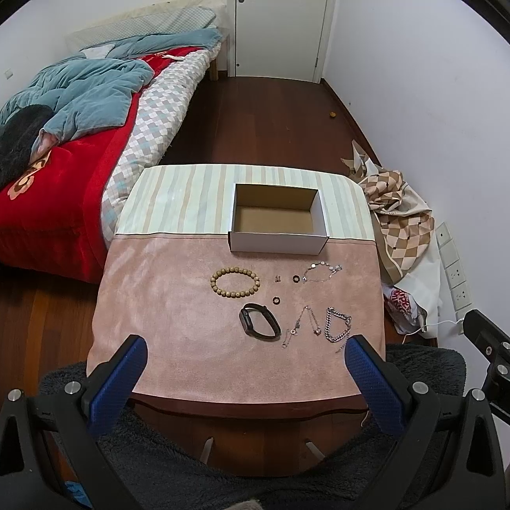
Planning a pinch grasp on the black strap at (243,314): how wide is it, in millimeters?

Something like 56mm.

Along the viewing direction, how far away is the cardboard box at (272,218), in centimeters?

Depth: 51.2cm.

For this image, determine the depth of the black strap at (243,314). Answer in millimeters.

Somewhere near 414mm.

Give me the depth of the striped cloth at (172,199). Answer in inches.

Roughly 20.9in.

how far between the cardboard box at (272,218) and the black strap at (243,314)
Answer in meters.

About 0.220m.

